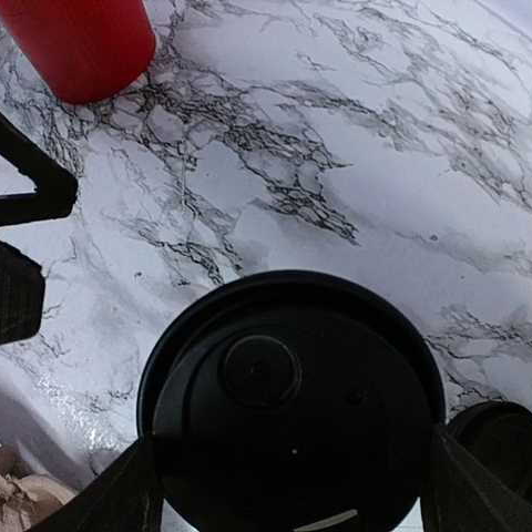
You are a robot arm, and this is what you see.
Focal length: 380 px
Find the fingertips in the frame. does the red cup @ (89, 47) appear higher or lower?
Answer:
higher
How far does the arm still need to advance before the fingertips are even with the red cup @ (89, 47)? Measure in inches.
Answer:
about 8.0 in
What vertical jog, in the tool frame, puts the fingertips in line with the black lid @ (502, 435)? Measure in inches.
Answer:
down: 3.6 in
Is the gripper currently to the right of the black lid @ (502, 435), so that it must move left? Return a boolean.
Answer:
false
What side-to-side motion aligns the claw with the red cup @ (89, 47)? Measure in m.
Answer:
left: 0.142 m
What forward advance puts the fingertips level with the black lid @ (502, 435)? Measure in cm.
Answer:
about 6.6 cm
